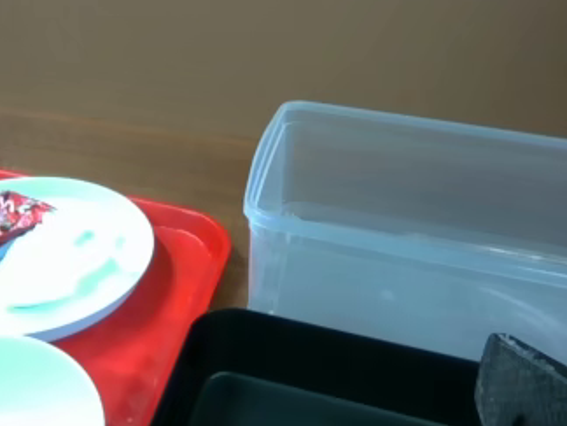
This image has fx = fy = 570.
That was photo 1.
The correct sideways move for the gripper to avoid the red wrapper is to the right.
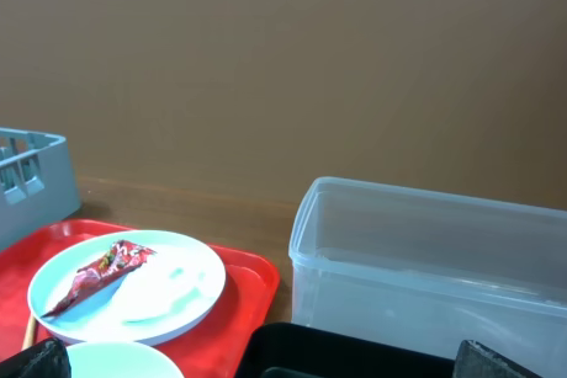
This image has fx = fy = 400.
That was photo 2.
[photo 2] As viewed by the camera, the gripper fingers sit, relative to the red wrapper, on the right.
